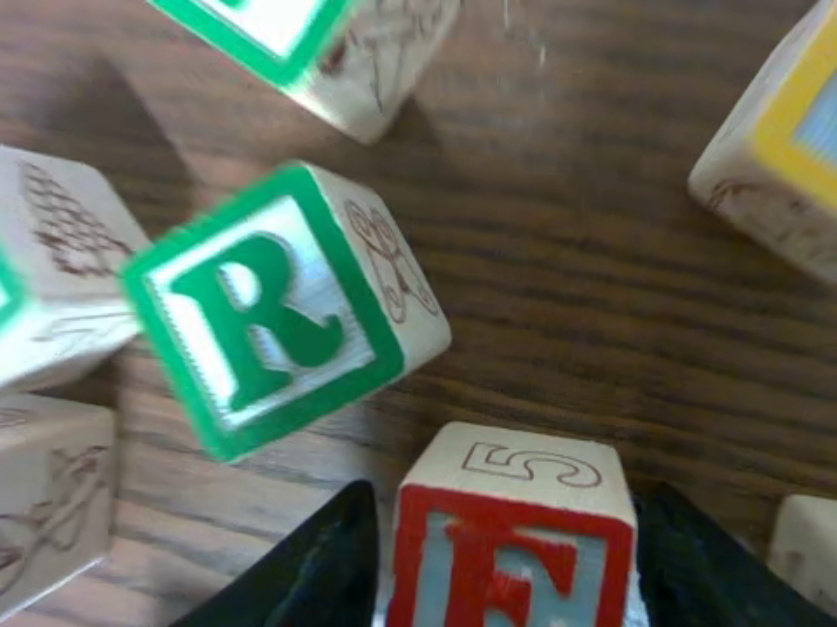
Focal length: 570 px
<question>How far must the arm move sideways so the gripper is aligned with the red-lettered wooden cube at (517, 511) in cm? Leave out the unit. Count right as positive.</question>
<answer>0.3</answer>
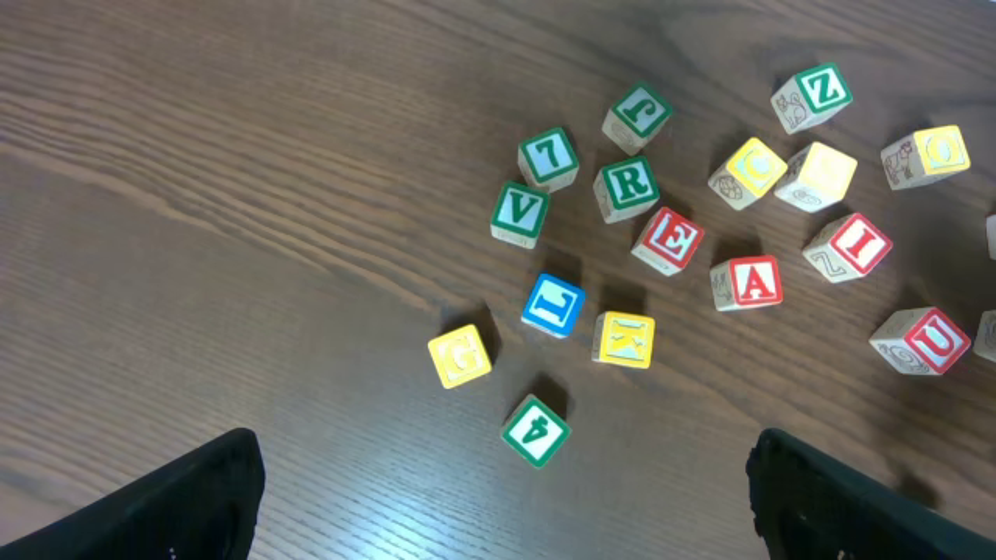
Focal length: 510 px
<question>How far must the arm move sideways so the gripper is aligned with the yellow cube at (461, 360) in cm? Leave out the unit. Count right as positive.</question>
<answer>-2.3</answer>
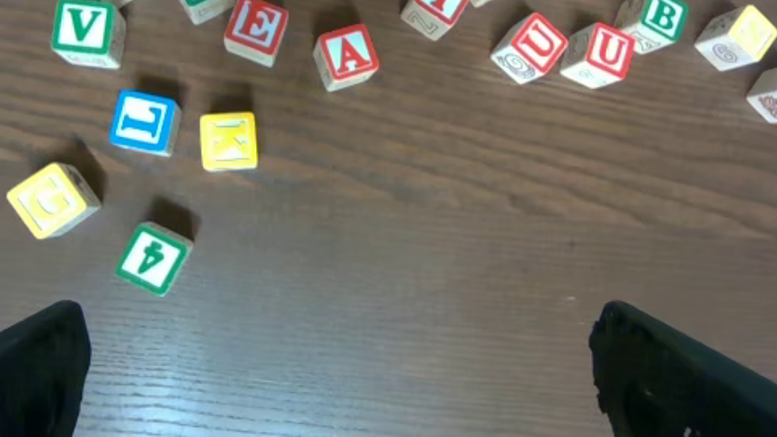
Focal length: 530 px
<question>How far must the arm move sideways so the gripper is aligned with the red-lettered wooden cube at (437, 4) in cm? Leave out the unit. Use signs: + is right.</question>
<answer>6.3</answer>
